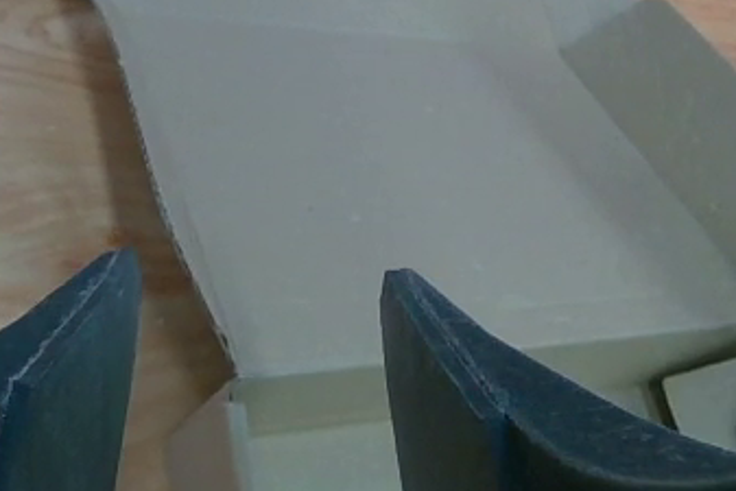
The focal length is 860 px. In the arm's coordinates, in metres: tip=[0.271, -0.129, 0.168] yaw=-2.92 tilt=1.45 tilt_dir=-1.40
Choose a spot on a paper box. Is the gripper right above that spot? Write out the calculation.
Paper box: at (520, 132)
Going straight down, the gripper lands at: (66, 467)
Error right in the image ≈ 0.188 m
Error up in the image ≈ 0.173 m
Image right, in the arm's axes = (cos(yaw), sin(yaw)) = (cos(-2.92), sin(-2.92)) = (-0.976, -0.220)
Image up, in the arm's axes = (-sin(yaw), cos(yaw)) = (0.220, -0.976)
Move = error right × image right + error up × image up = 0.188 × (-0.976, -0.220) + 0.173 × (0.220, -0.976) = (-0.145, -0.210) m
New position = tip + move = (0.271, -0.129) + (-0.145, -0.210) = (0.126, -0.339) m
Distance to move = √((-0.145)² + (-0.210)²) = 0.255 m
Lined up (within 0.02 m)? 0.255 ≥ 0.02, so no
